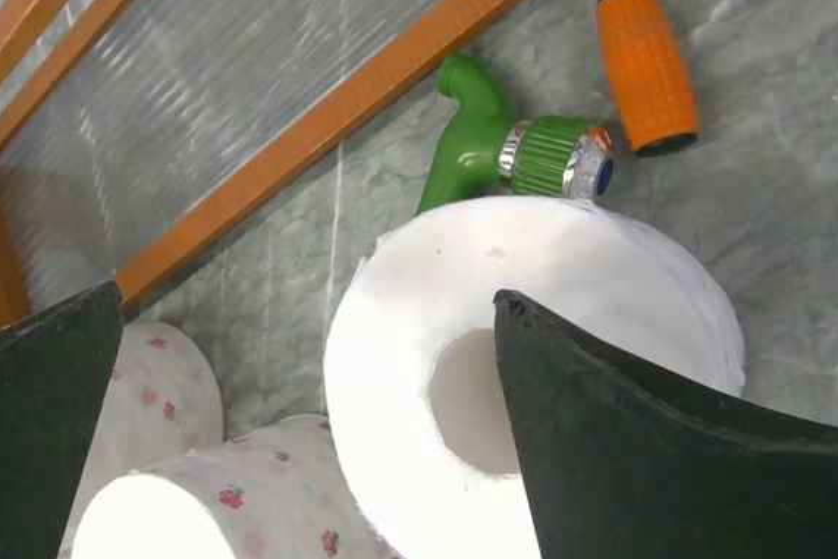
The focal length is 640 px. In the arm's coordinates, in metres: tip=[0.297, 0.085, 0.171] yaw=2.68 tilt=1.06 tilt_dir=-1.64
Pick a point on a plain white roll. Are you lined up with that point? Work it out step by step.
Plain white roll: at (593, 264)
Spot straight below the gripper: (398, 290)
Offset right in the image ≈ 0.055 m
Offset up in the image ≈ 0.007 m
Image right, in the arm's axes = (cos(yaw), sin(yaw)) = (cos(2.68), sin(2.68)) = (-0.895, 0.445)
Image up, in the arm's axes = (-sin(yaw), cos(yaw)) = (-0.445, -0.895)
Move = offset right × image right + offset up × image up = 0.055 × (-0.895, 0.445) + 0.007 × (-0.445, -0.895) = (-0.052, 0.018) m
Goal = tip + move = (0.297, 0.085) + (-0.052, 0.018) = (0.245, 0.103) m
Length of the move = √((-0.052)² + 0.018²) = 0.055 m
Lined up (within 0.02 m)? 0.055 ≥ 0.02, so no
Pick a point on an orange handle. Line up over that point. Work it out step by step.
Orange handle: at (646, 74)
Spot straight below the gripper: (398, 290)
Offset right in the image ≈ 0.057 m
Offset up in the image ≈ 0.077 m
Image right, in the arm's axes = (cos(yaw), sin(yaw)) = (cos(2.68), sin(2.68)) = (-0.895, 0.445)
Image up, in the arm's axes = (-sin(yaw), cos(yaw)) = (-0.445, -0.895)
Move = offset right × image right + offset up × image up = 0.057 × (-0.895, 0.445) + 0.077 × (-0.445, -0.895) = (-0.085, -0.044) m
Goal = tip + move = (0.297, 0.085) + (-0.085, -0.044) = (0.212, 0.041) m
Length of the move = √((-0.085)² + (-0.044)²) = 0.096 m
Lined up already (within 0.02 m)? 0.096 ≥ 0.02, so no
